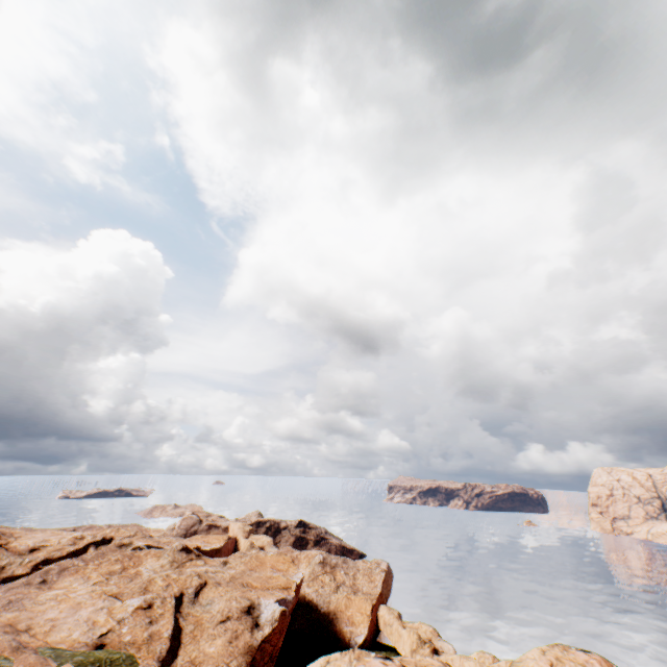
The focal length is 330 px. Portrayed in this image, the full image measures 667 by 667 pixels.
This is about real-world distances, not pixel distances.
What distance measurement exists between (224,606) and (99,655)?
1154 centimetres

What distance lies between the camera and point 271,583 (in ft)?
152

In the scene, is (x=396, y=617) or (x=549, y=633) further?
(x=549, y=633)

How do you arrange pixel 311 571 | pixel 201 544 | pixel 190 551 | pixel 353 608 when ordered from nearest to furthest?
pixel 353 608 < pixel 190 551 < pixel 311 571 < pixel 201 544

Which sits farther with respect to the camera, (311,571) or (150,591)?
(311,571)

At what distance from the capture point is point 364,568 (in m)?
66.3

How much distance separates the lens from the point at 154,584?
1577 inches

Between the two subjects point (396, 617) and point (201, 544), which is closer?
point (396, 617)

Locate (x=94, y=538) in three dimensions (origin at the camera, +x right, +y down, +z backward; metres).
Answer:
(-47.74, 40.87, -66.56)

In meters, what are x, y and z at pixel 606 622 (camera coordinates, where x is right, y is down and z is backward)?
(51.07, 54.20, -62.50)

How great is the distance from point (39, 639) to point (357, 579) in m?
48.9

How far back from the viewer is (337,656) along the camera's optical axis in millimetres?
25094

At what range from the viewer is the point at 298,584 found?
4641 cm

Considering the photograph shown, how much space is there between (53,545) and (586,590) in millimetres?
115342

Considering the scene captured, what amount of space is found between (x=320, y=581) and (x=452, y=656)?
26.8 m

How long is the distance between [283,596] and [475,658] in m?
29.7

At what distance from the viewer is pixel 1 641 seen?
27.3m

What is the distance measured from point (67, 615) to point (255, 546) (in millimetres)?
50106

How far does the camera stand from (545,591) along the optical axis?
252ft

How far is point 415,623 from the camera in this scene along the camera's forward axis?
50.9m

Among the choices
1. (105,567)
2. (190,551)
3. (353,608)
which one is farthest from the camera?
(190,551)

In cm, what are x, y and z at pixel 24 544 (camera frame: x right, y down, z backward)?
(-5646, 3856, -6094)

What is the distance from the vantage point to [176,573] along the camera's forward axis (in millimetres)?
43125
